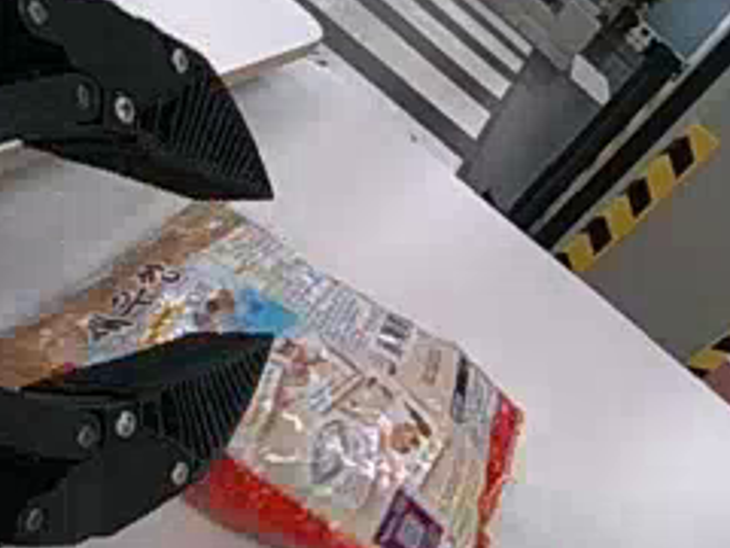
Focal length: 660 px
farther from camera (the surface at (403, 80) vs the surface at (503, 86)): The surface at (503, 86)
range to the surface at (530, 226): 7.9 feet
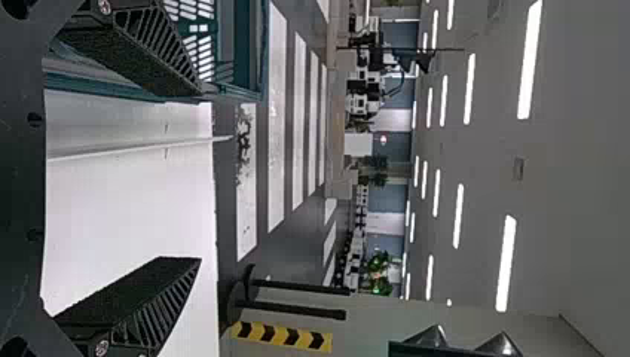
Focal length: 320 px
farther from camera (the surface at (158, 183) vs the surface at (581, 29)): The surface at (581, 29)
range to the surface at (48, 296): 1.0 feet
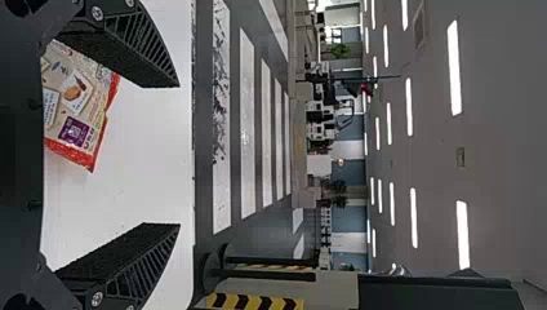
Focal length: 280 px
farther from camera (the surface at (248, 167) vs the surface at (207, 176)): The surface at (248, 167)
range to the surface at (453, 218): 13.0 feet
